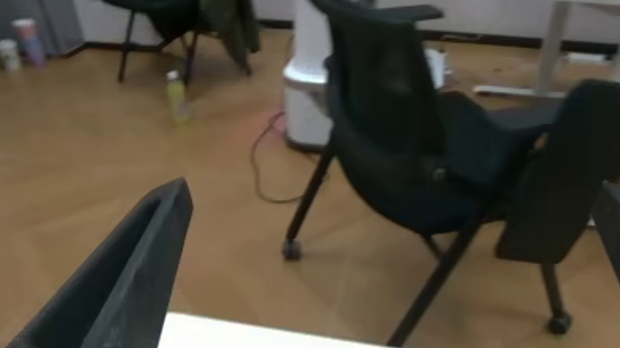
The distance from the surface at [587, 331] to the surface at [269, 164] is 3.9ft.
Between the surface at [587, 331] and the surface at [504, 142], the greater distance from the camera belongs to the surface at [587, 331].
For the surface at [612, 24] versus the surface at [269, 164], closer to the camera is the surface at [269, 164].
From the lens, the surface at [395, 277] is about 4.6ft away.
